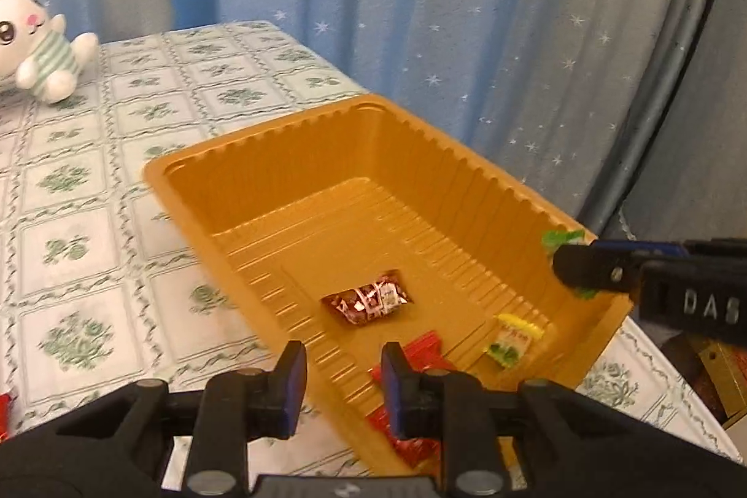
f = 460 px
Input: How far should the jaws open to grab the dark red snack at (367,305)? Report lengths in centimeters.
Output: Roughly 2.3 cm.
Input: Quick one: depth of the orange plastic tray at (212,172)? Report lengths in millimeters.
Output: Roughly 302 mm.
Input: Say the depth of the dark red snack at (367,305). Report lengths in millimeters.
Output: Roughly 278 mm.
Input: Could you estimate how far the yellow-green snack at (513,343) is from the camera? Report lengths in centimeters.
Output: Roughly 26.6 cm.
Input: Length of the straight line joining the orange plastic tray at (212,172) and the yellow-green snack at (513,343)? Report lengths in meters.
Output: Roughly 0.226 m.
